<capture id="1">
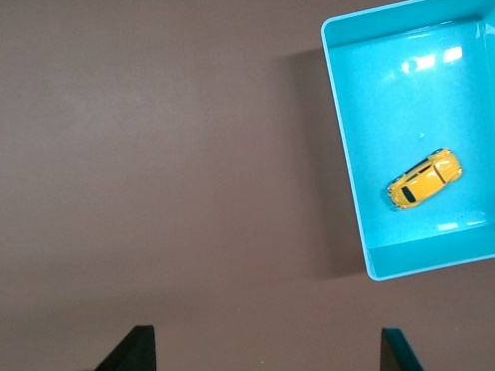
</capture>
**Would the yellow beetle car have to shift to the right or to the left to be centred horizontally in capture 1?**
Left

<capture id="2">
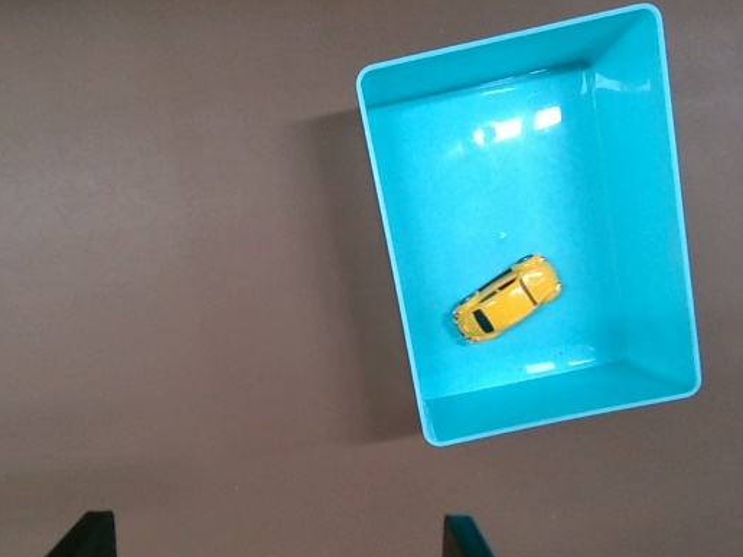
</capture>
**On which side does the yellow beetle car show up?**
Right

